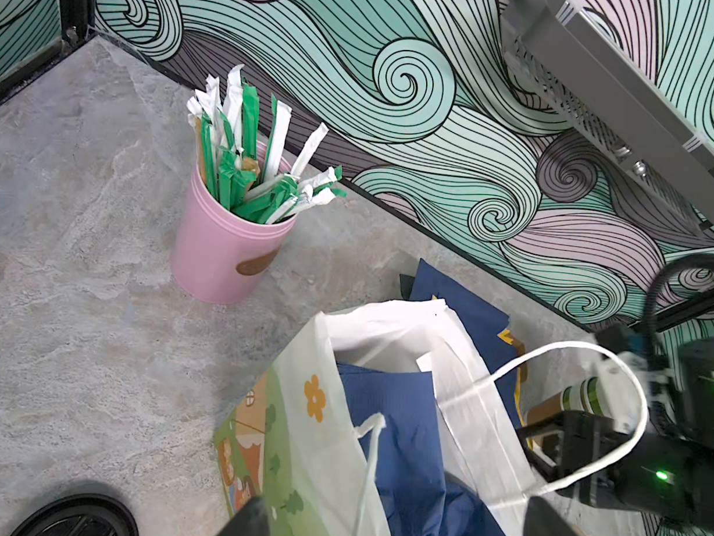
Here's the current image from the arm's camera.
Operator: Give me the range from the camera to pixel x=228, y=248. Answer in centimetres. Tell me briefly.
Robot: Its depth is about 40.6 centimetres.
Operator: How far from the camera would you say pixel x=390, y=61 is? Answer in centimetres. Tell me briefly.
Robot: Maybe 59.6 centimetres.
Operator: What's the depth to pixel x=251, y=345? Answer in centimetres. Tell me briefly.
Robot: That's 48.4 centimetres.
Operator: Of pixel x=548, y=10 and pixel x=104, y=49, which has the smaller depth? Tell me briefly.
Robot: It's pixel x=548, y=10.
